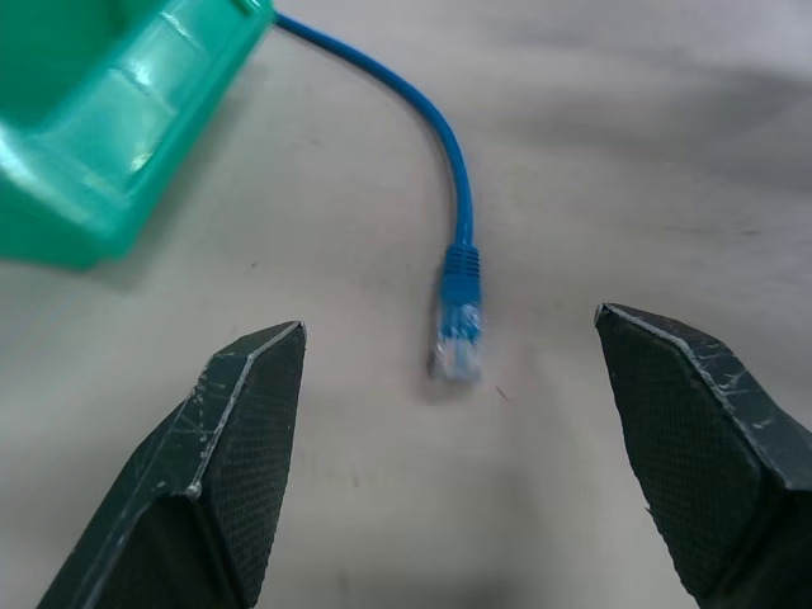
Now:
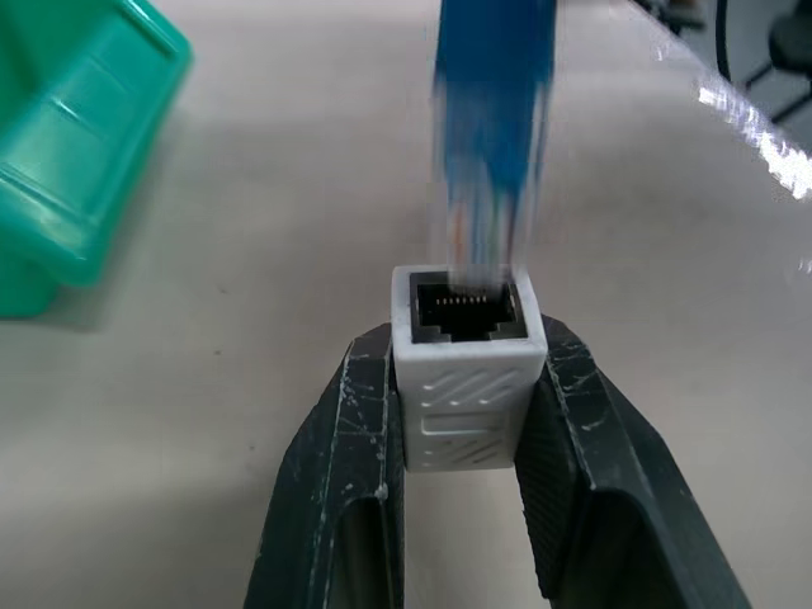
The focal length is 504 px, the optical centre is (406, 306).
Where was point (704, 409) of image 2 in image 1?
hidden
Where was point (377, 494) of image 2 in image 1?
on the gripper
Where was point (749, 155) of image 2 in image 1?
out of view
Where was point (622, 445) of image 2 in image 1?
on the gripper
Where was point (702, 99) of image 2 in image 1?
out of view
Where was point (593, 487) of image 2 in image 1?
on the gripper
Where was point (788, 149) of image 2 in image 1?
out of view
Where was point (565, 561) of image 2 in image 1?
on the gripper
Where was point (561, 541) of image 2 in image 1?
on the gripper
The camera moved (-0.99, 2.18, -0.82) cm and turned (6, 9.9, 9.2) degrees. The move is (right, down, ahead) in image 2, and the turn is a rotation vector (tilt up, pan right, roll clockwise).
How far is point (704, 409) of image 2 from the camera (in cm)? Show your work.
In image 1: hidden, so can't triangulate
Depth ≈ 11.9 cm
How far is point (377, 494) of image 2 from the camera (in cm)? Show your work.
In image 1: it moves with the camera, so can't triangulate
Depth ≈ 5.7 cm
